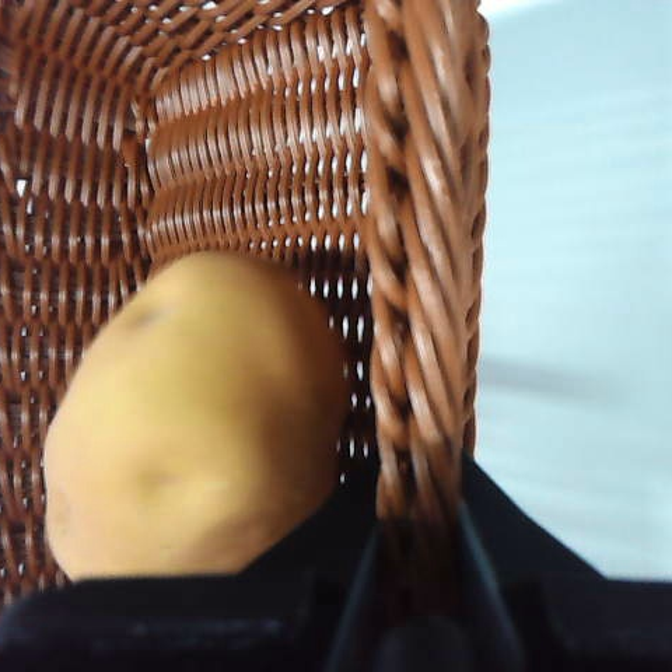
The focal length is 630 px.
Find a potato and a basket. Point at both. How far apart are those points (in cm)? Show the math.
Potato: at (191, 413), depth: about 13.0 cm
Basket: at (419, 252), depth: about 9.6 cm
Offset in the image plane: about 5.5 cm
Depth offset = 13.0 - 9.6 = 3.4 cm
Total distance = sqrt(offset in the image plane^2 + depth offset^2) = sqrt(5.5^2 + 3.4^2) = 6.5 cm
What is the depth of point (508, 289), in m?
0.294
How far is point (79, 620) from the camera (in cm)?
5.3
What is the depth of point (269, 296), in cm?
14.7
